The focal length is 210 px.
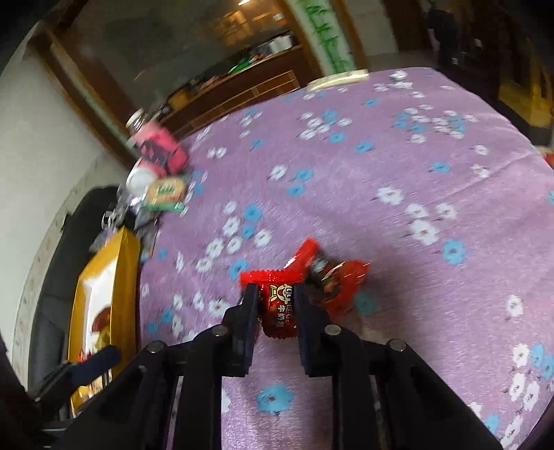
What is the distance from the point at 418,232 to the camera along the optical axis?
0.488 ft

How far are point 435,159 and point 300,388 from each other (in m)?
0.254

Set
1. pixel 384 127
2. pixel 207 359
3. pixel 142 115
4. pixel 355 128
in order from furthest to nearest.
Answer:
pixel 142 115 → pixel 355 128 → pixel 384 127 → pixel 207 359

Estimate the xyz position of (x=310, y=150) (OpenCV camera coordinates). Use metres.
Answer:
(0.047, -0.114, 0.274)

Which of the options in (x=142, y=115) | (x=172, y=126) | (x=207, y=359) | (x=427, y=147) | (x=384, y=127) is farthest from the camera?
(x=172, y=126)

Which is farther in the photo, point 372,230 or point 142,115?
point 142,115

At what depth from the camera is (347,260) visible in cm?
16.5

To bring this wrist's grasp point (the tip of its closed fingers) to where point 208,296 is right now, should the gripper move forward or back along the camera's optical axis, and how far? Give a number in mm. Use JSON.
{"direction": "forward", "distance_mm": 74}

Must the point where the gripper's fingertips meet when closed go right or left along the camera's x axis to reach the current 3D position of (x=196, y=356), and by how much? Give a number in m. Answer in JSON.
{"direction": "left", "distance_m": 0.028}

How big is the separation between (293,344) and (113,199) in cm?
153.9

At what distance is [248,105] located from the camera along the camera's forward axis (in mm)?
952

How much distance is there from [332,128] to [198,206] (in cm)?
23.7

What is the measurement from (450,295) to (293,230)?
0.155 m

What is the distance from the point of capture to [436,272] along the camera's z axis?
0.124m

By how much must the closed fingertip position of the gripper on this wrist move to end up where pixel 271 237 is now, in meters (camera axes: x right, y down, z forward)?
(-0.006, -0.032, 0.087)

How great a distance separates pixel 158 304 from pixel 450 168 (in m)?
0.373

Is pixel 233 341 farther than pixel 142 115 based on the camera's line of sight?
No

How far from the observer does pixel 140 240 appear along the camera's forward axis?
338mm

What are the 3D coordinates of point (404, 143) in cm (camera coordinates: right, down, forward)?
(15.6, -11.0, 20.8)

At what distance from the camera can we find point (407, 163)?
0.191m

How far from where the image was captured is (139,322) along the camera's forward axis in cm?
22.6

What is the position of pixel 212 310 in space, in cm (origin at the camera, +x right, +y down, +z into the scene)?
(-6.2, 7.5, 19.2)

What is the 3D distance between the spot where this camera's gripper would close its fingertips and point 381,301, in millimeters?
76

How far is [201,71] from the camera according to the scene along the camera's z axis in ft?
3.157

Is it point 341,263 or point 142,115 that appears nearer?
point 341,263

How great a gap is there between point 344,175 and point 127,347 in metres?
0.333

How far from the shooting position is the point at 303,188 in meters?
0.237
